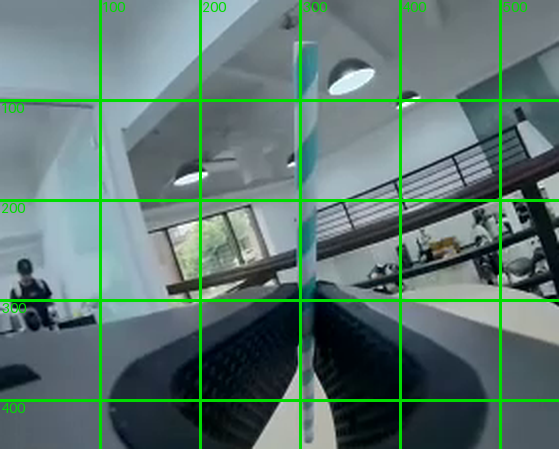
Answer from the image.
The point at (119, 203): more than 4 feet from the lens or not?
Yes.

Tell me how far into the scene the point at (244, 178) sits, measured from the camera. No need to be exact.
Approx. 17 feet.

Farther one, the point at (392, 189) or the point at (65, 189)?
The point at (392, 189).

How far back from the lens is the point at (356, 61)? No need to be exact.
Approx. 8 feet.

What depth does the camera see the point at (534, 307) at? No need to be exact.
Approx. 2 feet.

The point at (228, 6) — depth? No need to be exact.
Approx. 4 feet.

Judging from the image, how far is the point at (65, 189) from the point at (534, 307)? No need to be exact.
Approx. 8 feet.

